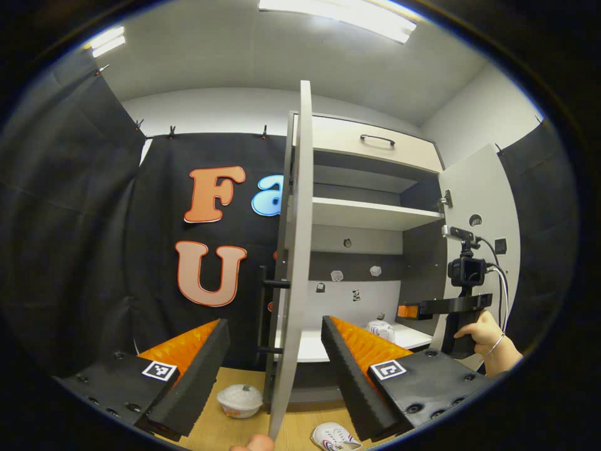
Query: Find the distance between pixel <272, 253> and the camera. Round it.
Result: 72 centimetres
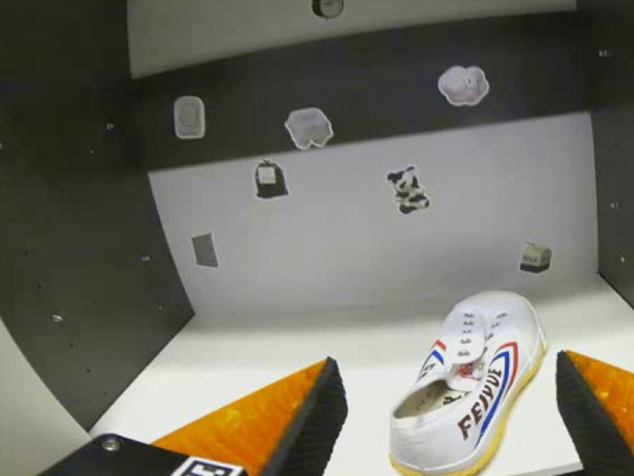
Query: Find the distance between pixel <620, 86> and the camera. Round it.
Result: 30 centimetres
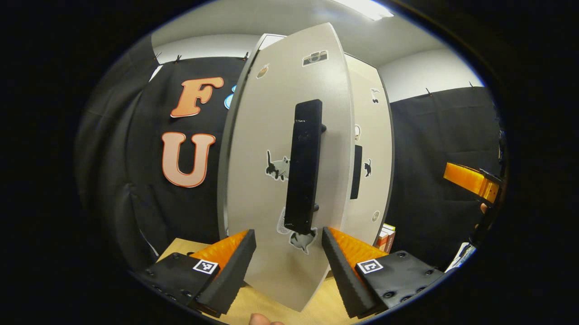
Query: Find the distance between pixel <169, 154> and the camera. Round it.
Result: 50 centimetres
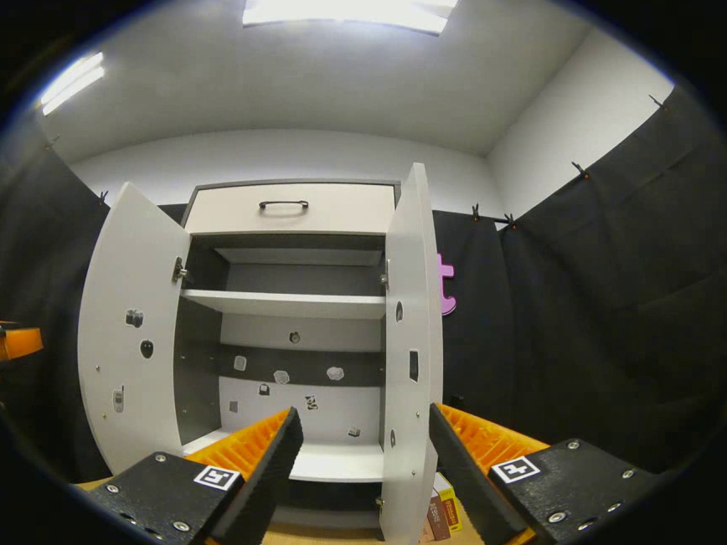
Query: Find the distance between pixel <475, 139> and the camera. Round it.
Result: 208 centimetres
